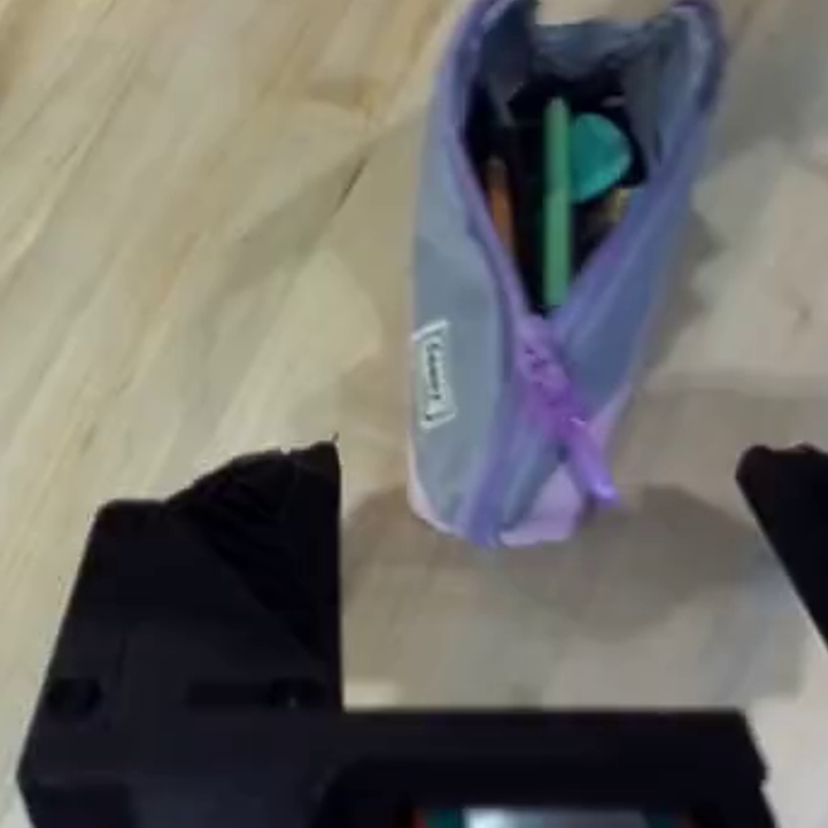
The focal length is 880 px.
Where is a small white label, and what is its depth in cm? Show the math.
Location: (432, 340)
Opposite edges: (429, 326), (438, 425)
Span in pixels = √((438 - 429)² + (425 - 326)²) = 99 px
True span ≈ 4.0 cm
Depth = focal length · true span / span in pixels = 880 · 4.0 / 99 = 35.6 cm
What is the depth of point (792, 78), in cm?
40.0
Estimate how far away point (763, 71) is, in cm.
40.3
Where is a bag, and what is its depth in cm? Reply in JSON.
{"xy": [524, 376], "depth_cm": 29.9}
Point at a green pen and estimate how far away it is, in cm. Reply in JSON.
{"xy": [555, 117], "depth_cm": 38.2}
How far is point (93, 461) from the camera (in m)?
0.420
